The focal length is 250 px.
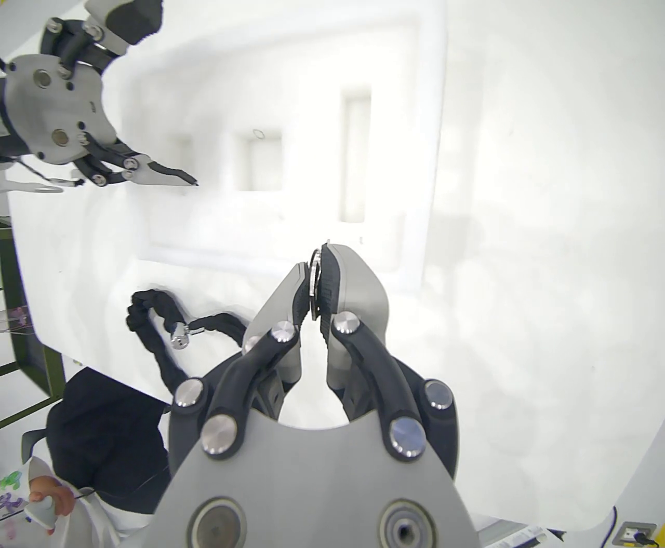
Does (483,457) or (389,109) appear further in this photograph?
(483,457)

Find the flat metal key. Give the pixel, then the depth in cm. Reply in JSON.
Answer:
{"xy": [313, 275], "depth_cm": 11.7}

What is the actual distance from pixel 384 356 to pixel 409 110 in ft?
0.53

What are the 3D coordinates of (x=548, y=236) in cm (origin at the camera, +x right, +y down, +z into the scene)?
(17.0, -2.3, 17.7)

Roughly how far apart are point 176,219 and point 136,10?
0.542 ft

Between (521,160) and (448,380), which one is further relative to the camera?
(448,380)

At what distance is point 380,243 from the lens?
0.18 meters

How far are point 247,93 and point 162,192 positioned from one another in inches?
5.31

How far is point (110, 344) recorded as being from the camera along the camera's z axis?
1.342 ft

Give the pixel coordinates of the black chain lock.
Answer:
(148, 302)

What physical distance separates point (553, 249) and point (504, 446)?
0.19 meters

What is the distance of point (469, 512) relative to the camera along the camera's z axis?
24.1 cm

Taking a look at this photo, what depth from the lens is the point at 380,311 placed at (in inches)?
3.74

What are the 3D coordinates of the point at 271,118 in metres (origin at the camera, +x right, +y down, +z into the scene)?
(-0.043, -0.121, 0.198)

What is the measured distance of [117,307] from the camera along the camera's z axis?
0.38 meters

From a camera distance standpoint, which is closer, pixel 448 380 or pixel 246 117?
pixel 246 117

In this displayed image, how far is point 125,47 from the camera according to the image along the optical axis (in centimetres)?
16.2

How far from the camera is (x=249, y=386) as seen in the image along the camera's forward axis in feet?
0.22

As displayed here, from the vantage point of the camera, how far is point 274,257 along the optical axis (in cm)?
22.0
